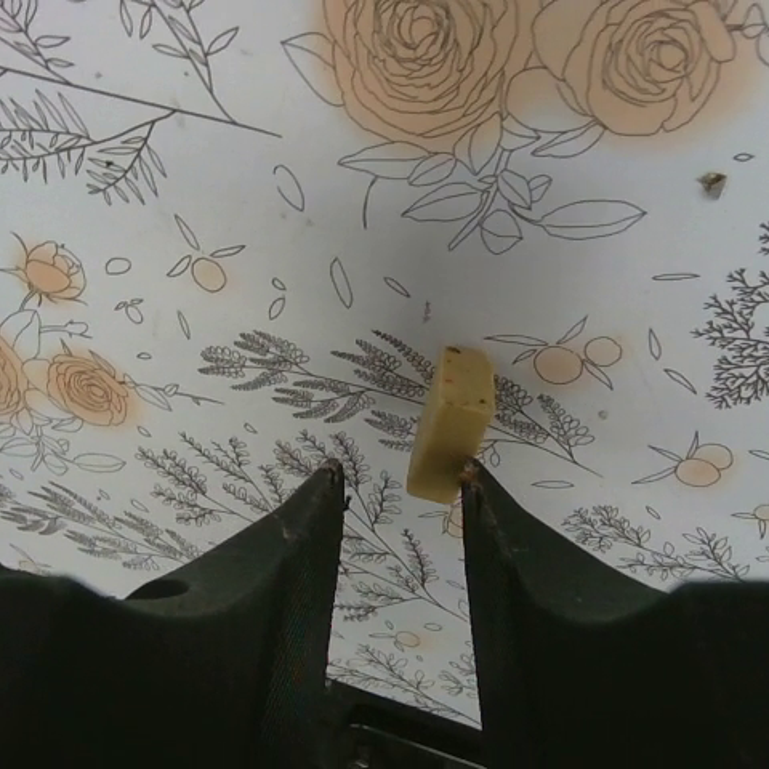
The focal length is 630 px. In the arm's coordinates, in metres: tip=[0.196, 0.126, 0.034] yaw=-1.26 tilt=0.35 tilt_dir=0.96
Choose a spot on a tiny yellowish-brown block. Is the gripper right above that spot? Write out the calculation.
Tiny yellowish-brown block: pixel (458, 412)
Going straight down, the gripper lands at: (403, 468)
Offset right in the picture ≈ 0.012 m
Offset up in the picture ≈ 0.019 m
Picture right, in the arm's axes = (cos(yaw), sin(yaw)) = (cos(-1.26), sin(-1.26)) = (0.306, -0.952)
Picture up, in the arm's axes = (-sin(yaw), cos(yaw)) = (0.952, 0.306)
Move = offset right * picture right + offset up * picture up = 0.012 * (0.306, -0.952) + 0.019 * (0.952, 0.306) = (0.022, -0.006) m
Goal = tip + move = (0.196, 0.126) + (0.022, -0.006) = (0.218, 0.120) m
Length of the move = sqrt(0.022^2 + (-0.006)^2) = 0.023 m
Lined up (within 0.02 m)? 0.023 >= 0.02, so no
